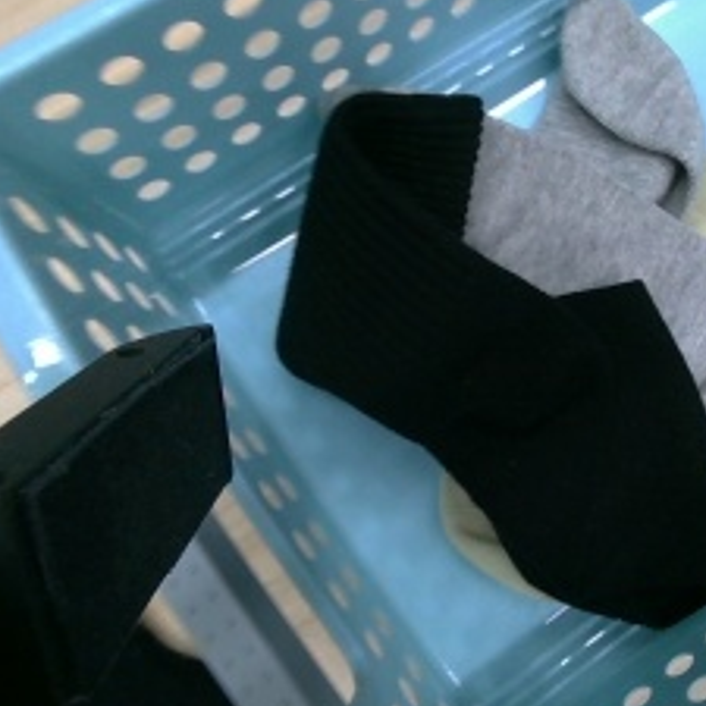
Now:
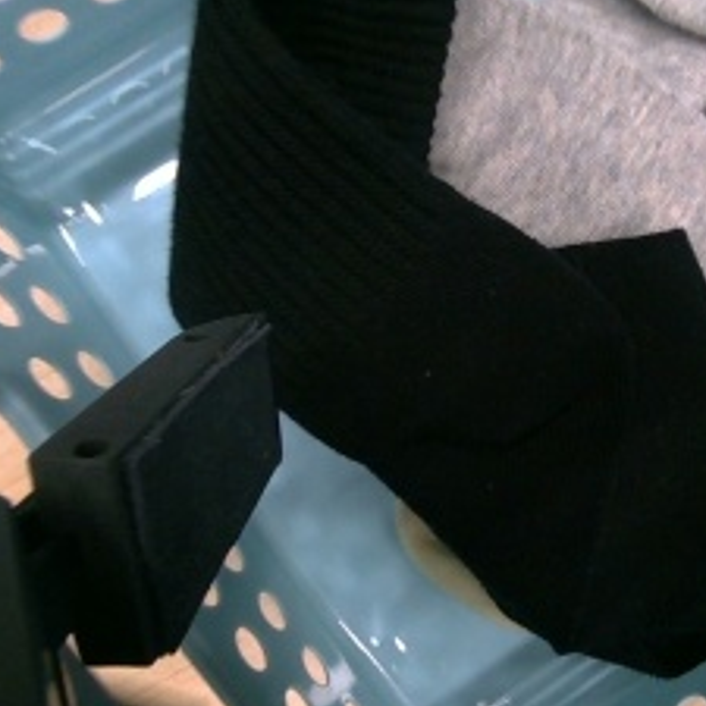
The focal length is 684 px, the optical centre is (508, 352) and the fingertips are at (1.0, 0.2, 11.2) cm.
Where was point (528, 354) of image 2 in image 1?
[536, 367]
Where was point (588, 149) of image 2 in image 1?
[574, 229]
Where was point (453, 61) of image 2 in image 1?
[478, 174]
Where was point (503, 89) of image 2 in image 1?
[514, 192]
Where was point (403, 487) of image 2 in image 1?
[450, 462]
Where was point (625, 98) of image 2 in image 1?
[599, 194]
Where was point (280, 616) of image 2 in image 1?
[355, 584]
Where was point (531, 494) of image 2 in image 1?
[543, 471]
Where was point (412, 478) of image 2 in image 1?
[457, 455]
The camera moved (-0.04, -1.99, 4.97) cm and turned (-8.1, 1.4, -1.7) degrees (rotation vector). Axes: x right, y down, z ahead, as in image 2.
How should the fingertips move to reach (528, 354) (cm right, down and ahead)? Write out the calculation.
Match in image 1: (536, 367)
Lens distortion: small
Without the rotation = (536, 367) rotated by (8.1, -1.4, 1.7) degrees = (520, 271)
Parallax in y = 271 − 354 = -83 px
Pixels from centre = 271 − 352 = -81 px
Depth = (focal length × move down − pixels from centre × move ahead) ÷ parallax = (684 × (-1.99) − (-81) × 4.97) ÷ (-83) = (-1361.16 − (-402.57)) ÷ (-83) = -958.59 ÷ (-83) = 11.5 cm
Right of the camera = (x − centre x) × depth ÷ focal length = (528 − 508) × 11.5 ÷ 684 = 0.3 cm
Down from the camera = (y − centre y) × depth ÷ focal length = (354 − 352) × 11.5 ÷ 684 = 0.0 cm
From the fingertips = (right, down, depth) − fingertips = (0.3, 0.0, 11.5) − (1.0, 0.2, 11.2) = (-0.7, -0.2, 0.3) cm
Between the fingers? yes
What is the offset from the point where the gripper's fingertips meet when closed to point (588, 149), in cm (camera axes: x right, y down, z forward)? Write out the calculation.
Match in image 1: (574, 229)
Lens distortion: small
Without the rotation = (574, 229) rotated by (8.1, -1.4, 1.7) degrees = (564, 128)
Parallax in x = 564 − 588 = -24 px
Pixels from centre = 564 − 508 = 56 px
Depth = (focal length × move right − pixels from centre × move ahead) ÷ parallax = (684 × (-0.04) − 56 × 4.97) ÷ (-24) = (-27.36 − 278.32) ÷ (-24) = -305.68 ÷ (-24) = 12.7 cm
Right of the camera = (x − centre x) × depth ÷ focal length = (588 − 508) × 12.7 ÷ 684 = 1.5 cm
Down from the camera = (y − centre y) × depth ÷ focal length = (149 − 352) × 12.7 ÷ 684 = -3.8 cm
From the fingertips = (right, down, depth) − fingertips = (1.5, -3.8, 12.7) − (1.0, 0.2, 11.2) = (0.5, -4.0, 1.5) cm
Between the fingers? no
